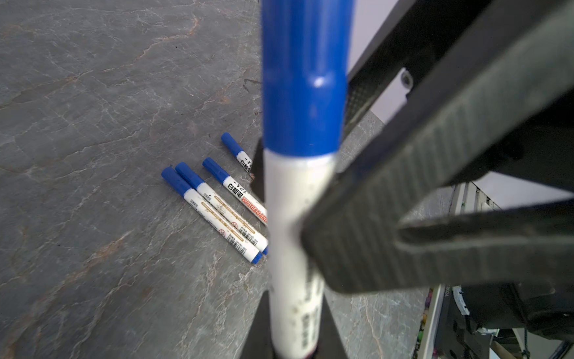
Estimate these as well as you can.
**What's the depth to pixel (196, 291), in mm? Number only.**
206

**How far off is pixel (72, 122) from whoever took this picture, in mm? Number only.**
240

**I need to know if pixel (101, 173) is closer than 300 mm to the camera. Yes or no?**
yes

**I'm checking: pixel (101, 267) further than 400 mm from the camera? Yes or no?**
no

